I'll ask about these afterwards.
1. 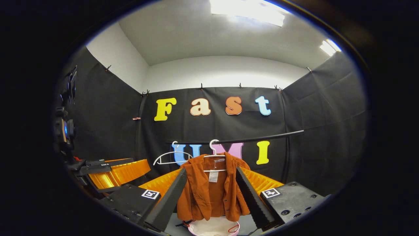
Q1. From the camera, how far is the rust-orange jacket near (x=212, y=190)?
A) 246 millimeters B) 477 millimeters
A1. B

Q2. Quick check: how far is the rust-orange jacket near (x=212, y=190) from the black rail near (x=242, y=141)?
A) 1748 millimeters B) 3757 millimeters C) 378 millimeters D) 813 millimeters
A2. C

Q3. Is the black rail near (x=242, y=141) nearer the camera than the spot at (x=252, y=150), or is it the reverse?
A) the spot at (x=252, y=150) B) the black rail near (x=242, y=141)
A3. B

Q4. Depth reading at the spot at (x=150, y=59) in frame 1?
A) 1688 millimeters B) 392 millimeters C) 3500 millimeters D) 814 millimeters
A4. A

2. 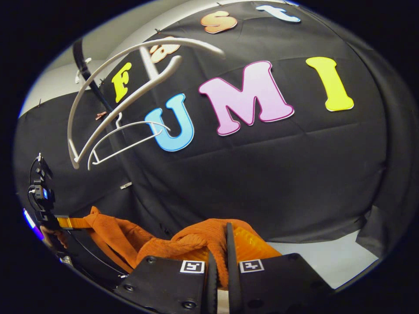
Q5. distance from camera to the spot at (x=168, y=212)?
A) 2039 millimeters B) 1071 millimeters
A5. B

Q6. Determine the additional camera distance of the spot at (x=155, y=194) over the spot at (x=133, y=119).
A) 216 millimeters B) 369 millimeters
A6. A

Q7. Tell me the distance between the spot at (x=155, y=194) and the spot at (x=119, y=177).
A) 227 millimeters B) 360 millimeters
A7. B

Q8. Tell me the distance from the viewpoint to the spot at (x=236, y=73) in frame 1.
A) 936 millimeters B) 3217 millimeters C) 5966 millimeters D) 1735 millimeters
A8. D

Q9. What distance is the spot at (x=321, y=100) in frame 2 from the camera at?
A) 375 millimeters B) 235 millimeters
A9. A

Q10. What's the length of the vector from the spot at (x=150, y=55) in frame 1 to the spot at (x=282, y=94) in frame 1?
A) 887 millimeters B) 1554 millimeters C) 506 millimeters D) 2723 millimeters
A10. D

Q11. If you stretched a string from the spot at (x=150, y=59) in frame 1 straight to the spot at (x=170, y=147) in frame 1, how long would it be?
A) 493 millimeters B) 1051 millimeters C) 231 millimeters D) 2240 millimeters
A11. D

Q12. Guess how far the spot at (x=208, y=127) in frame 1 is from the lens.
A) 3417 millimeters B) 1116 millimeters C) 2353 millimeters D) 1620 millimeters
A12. B

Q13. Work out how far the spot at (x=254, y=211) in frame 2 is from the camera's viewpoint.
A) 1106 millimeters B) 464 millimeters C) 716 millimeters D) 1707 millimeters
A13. C

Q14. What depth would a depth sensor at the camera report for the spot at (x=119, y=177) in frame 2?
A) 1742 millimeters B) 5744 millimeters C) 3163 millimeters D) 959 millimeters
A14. D

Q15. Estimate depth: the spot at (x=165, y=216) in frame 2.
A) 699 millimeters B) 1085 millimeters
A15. B

